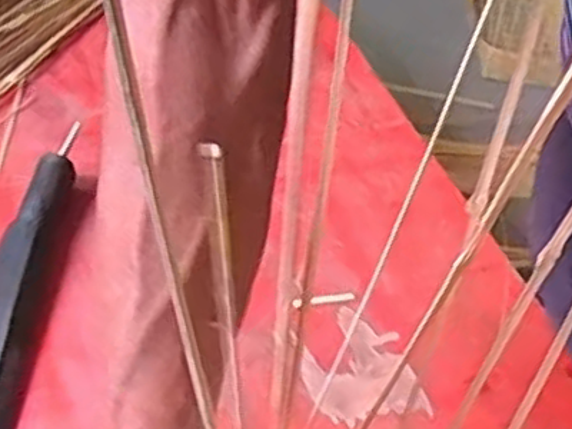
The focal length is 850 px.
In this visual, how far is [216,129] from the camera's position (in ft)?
1.048

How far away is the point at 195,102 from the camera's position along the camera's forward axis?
1.031 ft

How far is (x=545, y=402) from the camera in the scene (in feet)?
2.094

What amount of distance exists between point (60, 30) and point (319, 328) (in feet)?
1.410

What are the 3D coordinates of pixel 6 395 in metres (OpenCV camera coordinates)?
(-0.182, 0.117, 0.548)

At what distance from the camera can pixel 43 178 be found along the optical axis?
658 mm

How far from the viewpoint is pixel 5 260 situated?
0.617 meters

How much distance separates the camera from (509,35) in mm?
1797

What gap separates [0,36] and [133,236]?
560mm

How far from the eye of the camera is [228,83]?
0.320 metres

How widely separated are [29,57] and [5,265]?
10.80 inches

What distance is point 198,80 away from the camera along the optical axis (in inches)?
12.38

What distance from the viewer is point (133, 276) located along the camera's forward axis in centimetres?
32.1

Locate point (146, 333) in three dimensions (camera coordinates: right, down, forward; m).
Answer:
(-0.053, 0.045, 0.323)

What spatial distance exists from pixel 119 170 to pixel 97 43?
57.9 cm

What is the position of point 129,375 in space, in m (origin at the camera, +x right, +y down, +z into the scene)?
(-0.060, 0.061, 0.326)

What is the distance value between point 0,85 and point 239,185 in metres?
0.522

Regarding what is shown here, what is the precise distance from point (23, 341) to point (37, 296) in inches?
1.56
